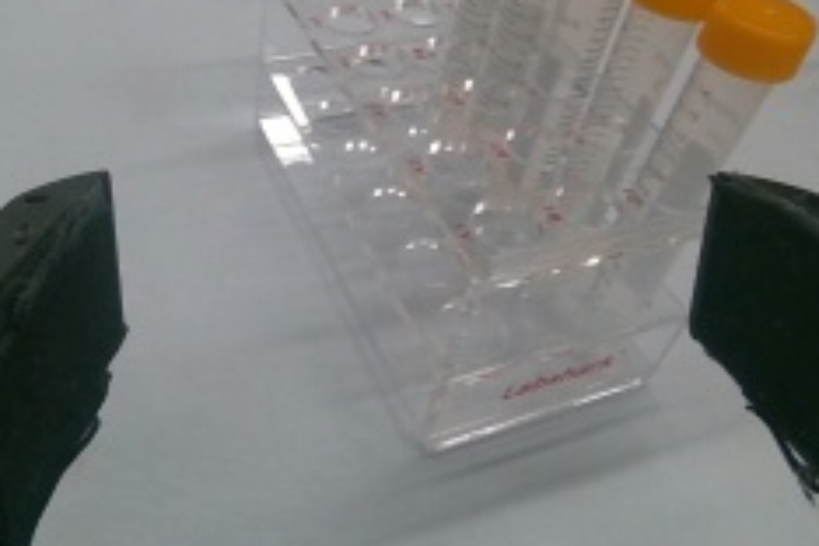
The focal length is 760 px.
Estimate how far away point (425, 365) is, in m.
0.23
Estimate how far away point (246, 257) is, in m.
0.26
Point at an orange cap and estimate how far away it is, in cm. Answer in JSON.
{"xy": [757, 33], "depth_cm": 15.3}
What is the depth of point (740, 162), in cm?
32.5
